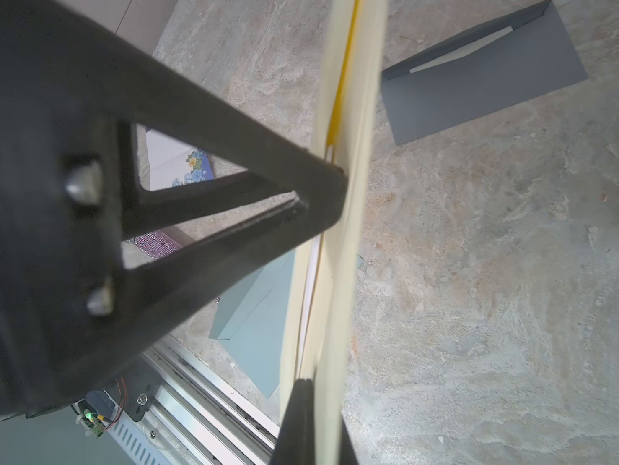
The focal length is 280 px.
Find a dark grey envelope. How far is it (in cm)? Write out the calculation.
Location: (530, 63)
Edges: (463, 31), (492, 111)
Size in pixels = √((492 − 463)² + (111 − 31)²) = 85 px
True size ≈ 11.2 cm
Distance from the camera = focal length × true size ÷ size in pixels = 280 × 11.2 ÷ 85 = 36.9 cm
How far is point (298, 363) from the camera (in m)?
0.118
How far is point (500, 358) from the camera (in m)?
0.311
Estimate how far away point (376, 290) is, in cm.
36.7
